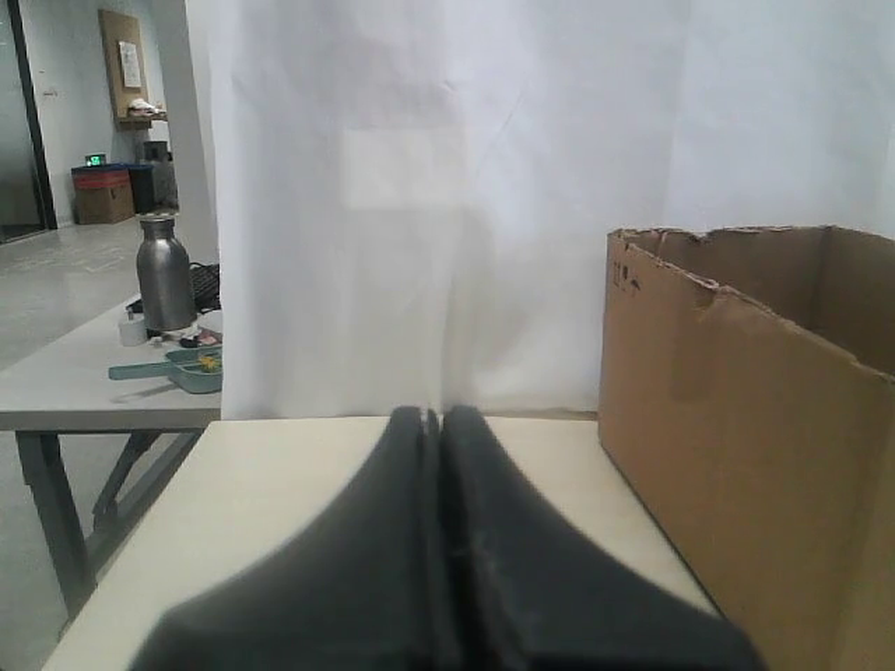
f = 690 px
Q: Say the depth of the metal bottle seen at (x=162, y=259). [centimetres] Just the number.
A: 107.0
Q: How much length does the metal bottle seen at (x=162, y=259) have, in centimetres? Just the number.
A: 18.3
